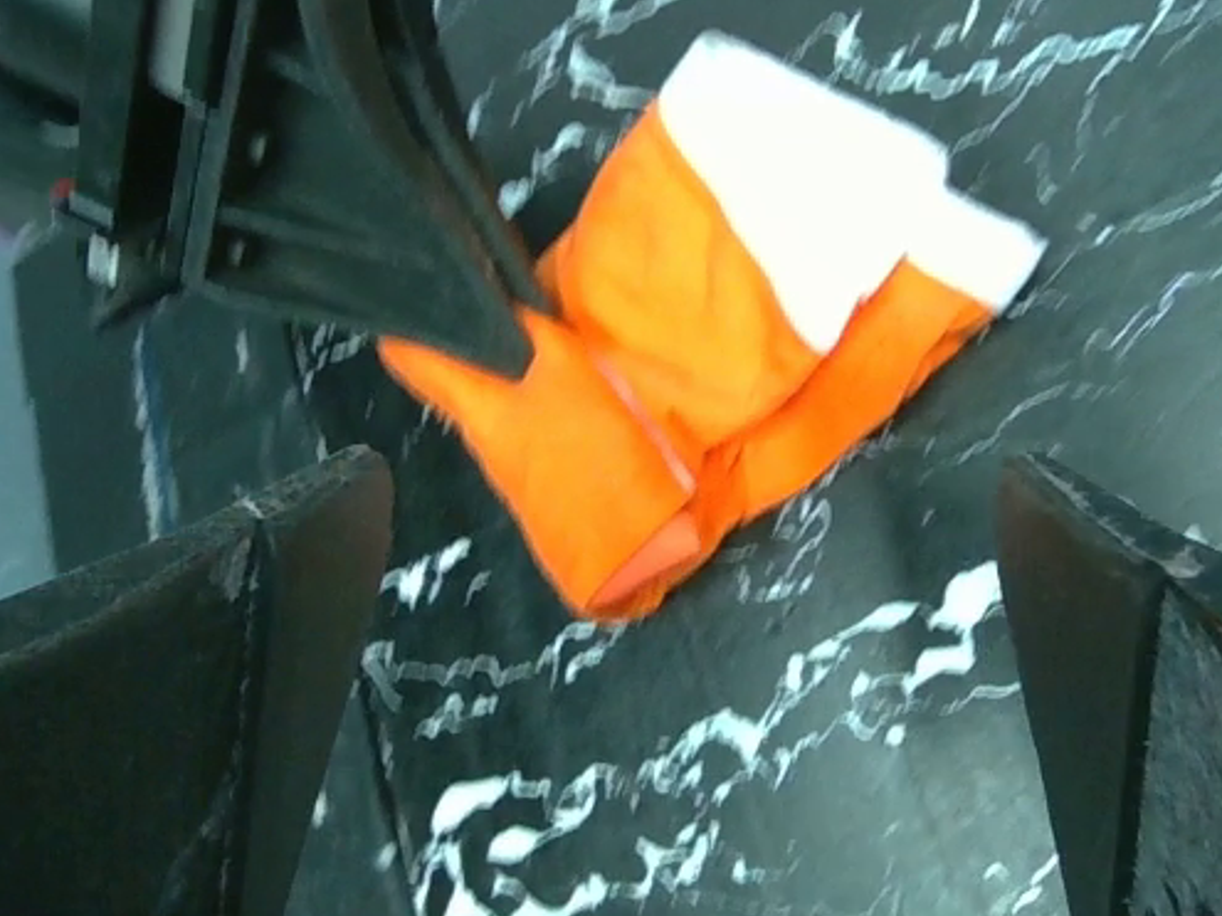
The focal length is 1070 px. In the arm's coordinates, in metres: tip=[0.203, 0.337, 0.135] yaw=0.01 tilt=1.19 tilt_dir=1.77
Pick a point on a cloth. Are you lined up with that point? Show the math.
Cloth: at (773, 272)
Where the gripper would land, going straight down: (921, 542)
Gap right in the image ≈ -0.025 m
Gap up in the image ≈ 0.064 m
Image right, in the arm's axes = (cos(yaw), sin(yaw)) = (cos(0.01), sin(0.01)) = (1.000, 0.010)
Image up, in the arm's axes = (-sin(yaw), cos(yaw)) = (-0.010, 1.000)
Move = gap right × image right + gap up × image up = -0.025 × (1.000, 0.010) + 0.064 × (-0.010, 1.000) = (-0.026, 0.064) m
Goal = tip + move = (0.203, 0.337) + (-0.026, 0.064) = (0.177, 0.401) m
Length of the move = √((-0.026)² + 0.064²) = 0.069 m
Lined up (within 0.02 m)? 0.069 ≥ 0.02, so no
